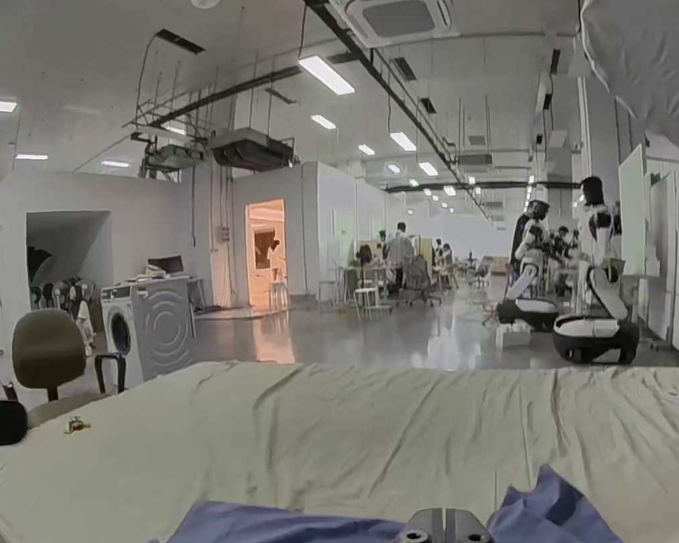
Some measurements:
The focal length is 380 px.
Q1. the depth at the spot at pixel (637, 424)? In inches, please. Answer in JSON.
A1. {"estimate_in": 23.0}

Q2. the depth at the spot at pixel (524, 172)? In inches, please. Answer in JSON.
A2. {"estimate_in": 287.0}

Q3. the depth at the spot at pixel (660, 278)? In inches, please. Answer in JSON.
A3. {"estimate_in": 113.8}

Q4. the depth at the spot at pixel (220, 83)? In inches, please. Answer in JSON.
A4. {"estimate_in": 296.1}

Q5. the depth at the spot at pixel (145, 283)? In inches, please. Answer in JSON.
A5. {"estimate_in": 107.3}

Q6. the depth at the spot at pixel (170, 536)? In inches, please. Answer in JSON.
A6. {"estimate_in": 17.8}

